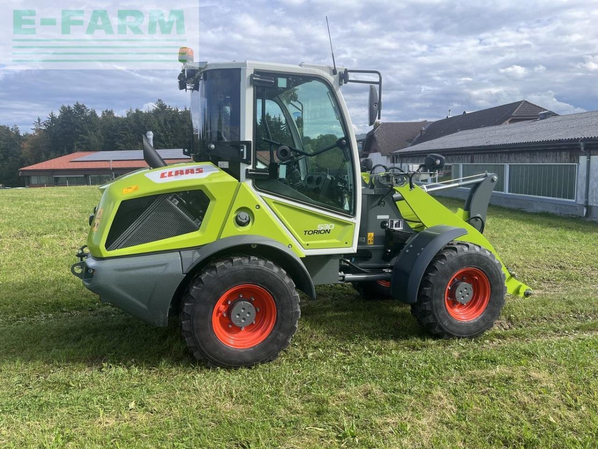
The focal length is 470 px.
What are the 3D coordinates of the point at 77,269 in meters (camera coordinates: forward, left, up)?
(5.26, 2.47, -0.50)

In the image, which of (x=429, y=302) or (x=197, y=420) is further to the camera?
(x=429, y=302)

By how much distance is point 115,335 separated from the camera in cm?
466

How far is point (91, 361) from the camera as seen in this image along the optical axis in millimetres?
4086

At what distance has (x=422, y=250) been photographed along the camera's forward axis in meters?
4.51

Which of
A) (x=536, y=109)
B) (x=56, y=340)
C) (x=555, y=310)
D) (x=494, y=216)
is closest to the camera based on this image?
(x=56, y=340)

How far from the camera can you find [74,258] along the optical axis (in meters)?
8.01

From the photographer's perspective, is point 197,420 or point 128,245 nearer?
point 197,420

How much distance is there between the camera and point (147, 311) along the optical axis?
3742mm

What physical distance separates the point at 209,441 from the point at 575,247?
8580mm

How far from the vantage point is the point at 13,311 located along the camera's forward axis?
5.36 m

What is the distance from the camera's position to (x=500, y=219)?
521 inches

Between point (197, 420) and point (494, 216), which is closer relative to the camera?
point (197, 420)

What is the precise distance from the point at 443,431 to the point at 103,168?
53.4 metres

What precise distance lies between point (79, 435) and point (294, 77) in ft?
10.4

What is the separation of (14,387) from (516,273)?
661 centimetres

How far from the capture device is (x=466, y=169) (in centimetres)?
2156

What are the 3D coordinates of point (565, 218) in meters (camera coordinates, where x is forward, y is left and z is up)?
(13.59, -7.69, 0.17)

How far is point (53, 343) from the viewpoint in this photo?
4.43m

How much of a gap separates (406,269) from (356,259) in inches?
28.3

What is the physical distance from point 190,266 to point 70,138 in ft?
270

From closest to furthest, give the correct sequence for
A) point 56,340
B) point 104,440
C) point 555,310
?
point 104,440
point 56,340
point 555,310

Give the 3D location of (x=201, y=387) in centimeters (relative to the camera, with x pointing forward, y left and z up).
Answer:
(354, 74, -123)
